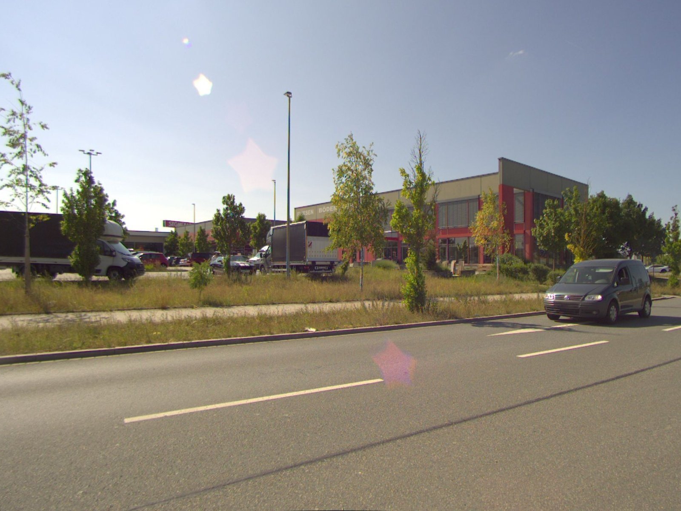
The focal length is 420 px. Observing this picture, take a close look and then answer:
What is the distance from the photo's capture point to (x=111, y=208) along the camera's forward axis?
106 feet

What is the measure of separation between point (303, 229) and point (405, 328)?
52.7 feet

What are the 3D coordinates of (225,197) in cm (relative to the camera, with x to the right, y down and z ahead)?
(-618, -300, 2254)

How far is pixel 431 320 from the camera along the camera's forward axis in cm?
1129

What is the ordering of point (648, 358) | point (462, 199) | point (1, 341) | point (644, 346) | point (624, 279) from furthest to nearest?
point (462, 199) > point (624, 279) > point (644, 346) > point (1, 341) > point (648, 358)

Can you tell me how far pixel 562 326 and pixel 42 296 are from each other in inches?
573

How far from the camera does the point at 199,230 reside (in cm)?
6806

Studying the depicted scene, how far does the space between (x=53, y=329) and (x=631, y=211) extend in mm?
55836

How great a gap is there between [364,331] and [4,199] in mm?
11461

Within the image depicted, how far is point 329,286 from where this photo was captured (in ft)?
59.6

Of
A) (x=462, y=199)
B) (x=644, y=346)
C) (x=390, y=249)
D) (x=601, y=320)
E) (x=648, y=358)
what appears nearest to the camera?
(x=648, y=358)

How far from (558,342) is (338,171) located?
13.9 meters

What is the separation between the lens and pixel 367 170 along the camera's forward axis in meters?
20.2

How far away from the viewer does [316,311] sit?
12263mm

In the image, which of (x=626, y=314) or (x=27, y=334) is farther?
(x=626, y=314)

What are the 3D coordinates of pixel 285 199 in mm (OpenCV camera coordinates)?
(-3238, -3139, 24693)

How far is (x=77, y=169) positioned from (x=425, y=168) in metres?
15.8

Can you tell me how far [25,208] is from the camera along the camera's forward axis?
13027 millimetres

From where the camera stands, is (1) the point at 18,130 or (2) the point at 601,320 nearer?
(2) the point at 601,320

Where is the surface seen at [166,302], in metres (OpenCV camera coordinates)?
(-5.63, 1.45, 13.51)

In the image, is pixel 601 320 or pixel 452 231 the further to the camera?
pixel 452 231

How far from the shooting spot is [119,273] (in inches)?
817

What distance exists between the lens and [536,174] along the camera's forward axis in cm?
4862
